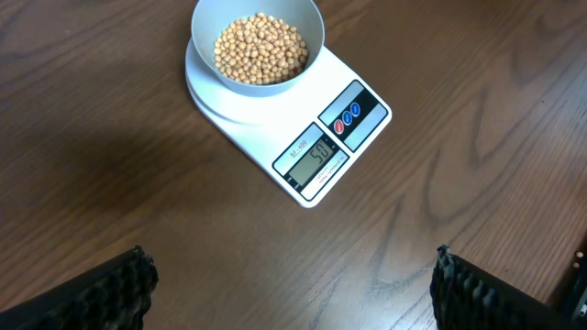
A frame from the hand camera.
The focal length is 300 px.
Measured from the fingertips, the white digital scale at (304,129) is 23.4 cm away.
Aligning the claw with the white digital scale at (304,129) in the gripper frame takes 1.1 cm to the right and 3.4 cm down.
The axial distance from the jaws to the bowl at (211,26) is 24.8 cm.
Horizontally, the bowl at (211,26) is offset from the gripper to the left.
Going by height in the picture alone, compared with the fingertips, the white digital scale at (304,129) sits higher.
